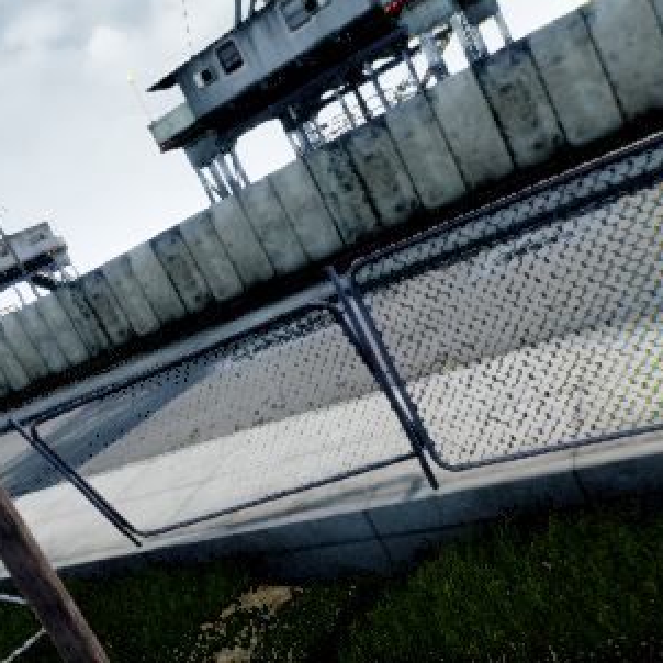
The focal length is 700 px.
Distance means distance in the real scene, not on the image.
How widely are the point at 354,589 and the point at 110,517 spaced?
342cm

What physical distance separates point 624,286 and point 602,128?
8898 millimetres

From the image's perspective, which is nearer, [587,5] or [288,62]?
[587,5]

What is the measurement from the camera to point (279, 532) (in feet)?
23.3

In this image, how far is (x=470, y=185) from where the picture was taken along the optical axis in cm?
1874

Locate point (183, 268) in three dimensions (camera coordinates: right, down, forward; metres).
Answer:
(-4.95, -2.03, 22.45)

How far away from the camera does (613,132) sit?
17.4m

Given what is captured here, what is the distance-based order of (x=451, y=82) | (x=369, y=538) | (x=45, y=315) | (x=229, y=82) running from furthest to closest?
(x=45, y=315), (x=229, y=82), (x=451, y=82), (x=369, y=538)

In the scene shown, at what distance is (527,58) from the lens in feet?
56.7

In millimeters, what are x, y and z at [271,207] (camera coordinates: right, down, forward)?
(-1916, -3634, 20682)

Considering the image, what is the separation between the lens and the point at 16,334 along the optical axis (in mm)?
26071

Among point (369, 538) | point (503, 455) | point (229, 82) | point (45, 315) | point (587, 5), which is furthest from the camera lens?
point (45, 315)

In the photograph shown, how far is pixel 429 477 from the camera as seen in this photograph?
6380 mm

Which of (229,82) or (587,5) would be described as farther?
(229,82)

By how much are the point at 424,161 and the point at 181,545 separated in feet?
44.9

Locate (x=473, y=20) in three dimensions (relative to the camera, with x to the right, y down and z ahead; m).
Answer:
(5.54, -12.78, 30.46)

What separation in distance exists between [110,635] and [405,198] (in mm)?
14970

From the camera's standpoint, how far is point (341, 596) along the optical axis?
5953 mm

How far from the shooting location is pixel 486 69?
17619 mm

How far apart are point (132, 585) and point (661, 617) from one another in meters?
5.31

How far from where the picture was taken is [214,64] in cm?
2333

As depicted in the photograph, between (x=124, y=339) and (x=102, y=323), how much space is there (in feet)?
3.30

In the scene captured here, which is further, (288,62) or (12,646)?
(288,62)
